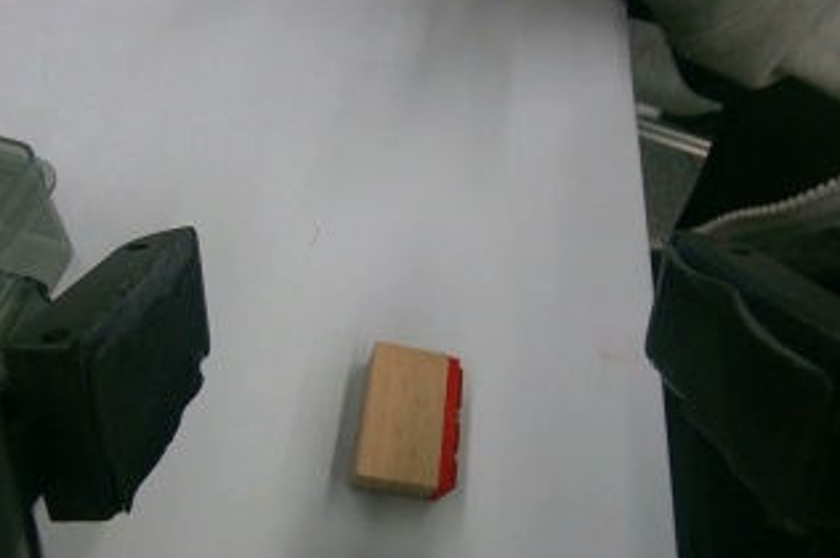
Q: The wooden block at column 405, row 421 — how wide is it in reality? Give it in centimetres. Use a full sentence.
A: In reality, the wooden block at column 405, row 421 is 2.5 cm wide.
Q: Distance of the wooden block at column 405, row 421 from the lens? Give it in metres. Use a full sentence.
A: From where the picture was taken, the wooden block at column 405, row 421 is about 0.145 m away.
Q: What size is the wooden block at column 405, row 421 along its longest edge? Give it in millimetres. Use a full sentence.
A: The length of the wooden block at column 405, row 421 is about 37 mm.
